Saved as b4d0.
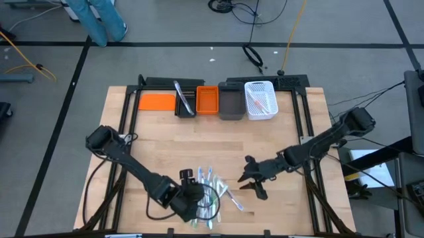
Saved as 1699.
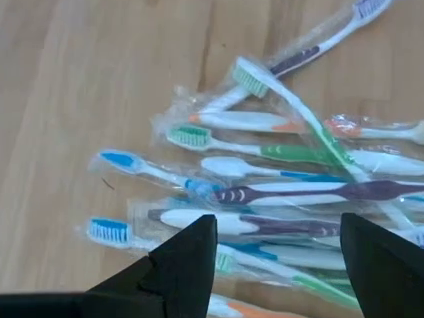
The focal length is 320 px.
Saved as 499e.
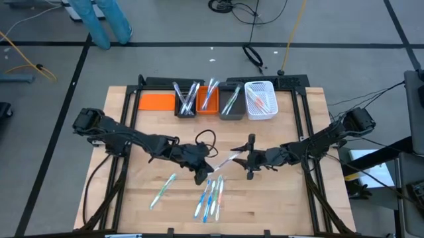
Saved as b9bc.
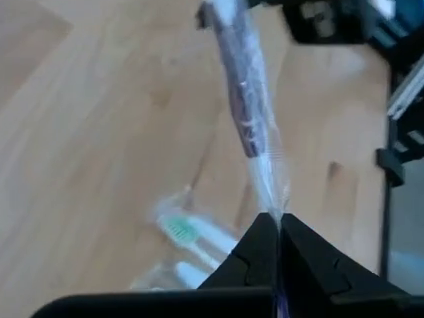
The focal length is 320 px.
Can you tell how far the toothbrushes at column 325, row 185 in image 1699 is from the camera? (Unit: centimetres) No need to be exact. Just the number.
19
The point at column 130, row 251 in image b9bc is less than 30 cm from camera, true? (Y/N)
Y
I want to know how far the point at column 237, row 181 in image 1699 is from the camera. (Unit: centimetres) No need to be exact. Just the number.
21
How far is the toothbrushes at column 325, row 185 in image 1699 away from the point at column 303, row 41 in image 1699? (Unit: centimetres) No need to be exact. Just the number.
12
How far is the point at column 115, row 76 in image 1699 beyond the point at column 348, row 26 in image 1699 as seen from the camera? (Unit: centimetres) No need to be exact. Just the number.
4
